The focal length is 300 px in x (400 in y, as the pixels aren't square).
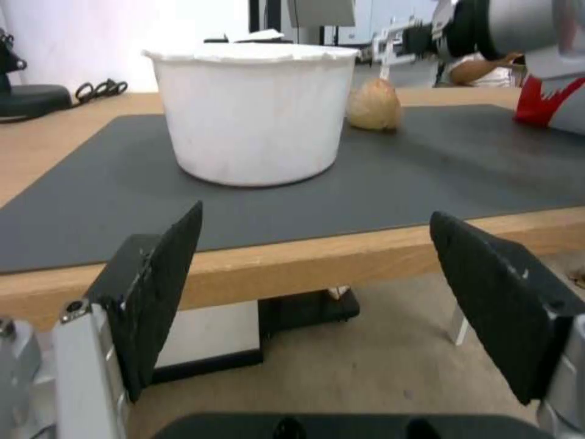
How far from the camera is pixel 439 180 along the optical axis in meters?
0.337

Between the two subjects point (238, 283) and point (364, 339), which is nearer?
point (238, 283)

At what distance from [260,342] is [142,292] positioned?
112.4 cm

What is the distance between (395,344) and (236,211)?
3.657 ft

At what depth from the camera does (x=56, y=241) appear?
0.219m

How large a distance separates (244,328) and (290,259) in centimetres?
91.3

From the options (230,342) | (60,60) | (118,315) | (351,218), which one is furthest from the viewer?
(230,342)

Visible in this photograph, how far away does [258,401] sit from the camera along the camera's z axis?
1012 millimetres

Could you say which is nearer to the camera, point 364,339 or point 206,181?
point 206,181

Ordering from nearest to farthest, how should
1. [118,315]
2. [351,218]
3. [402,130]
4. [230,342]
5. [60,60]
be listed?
1. [118,315]
2. [351,218]
3. [402,130]
4. [60,60]
5. [230,342]

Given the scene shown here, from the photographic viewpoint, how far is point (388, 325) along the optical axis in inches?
50.23

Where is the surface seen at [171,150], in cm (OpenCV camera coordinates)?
(-16.0, -6.9, 38.4)

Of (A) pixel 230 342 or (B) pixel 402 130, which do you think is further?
(A) pixel 230 342

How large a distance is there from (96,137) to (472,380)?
129.1cm

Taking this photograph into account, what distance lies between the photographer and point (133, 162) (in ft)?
1.142

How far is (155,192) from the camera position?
28.9 cm

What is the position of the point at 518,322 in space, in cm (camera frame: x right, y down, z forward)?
(6.5, 2.2, 8.5)

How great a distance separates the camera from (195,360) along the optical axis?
3.511ft

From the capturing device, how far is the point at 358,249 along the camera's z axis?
235mm

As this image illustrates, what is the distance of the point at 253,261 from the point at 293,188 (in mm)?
107

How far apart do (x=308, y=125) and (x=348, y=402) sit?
3.026 ft

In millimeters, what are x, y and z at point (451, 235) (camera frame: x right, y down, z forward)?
(62, 4, 115)

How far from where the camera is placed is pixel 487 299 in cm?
9.7
